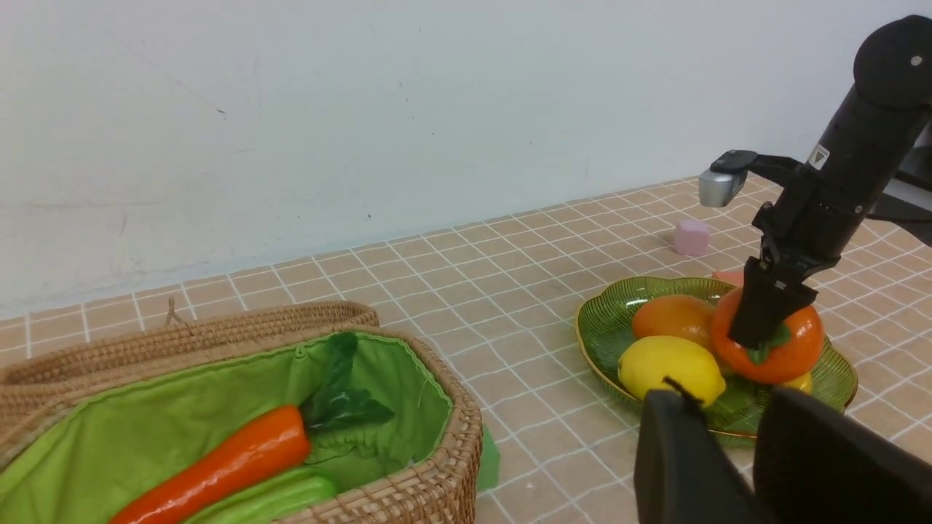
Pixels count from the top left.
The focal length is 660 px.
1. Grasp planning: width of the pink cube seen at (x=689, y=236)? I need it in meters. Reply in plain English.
To grasp the pink cube seen at (x=689, y=236), the gripper must open about 0.047 m.
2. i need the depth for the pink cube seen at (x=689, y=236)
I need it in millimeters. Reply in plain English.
From the lens, the pink cube seen at (x=689, y=236) is about 869 mm away.
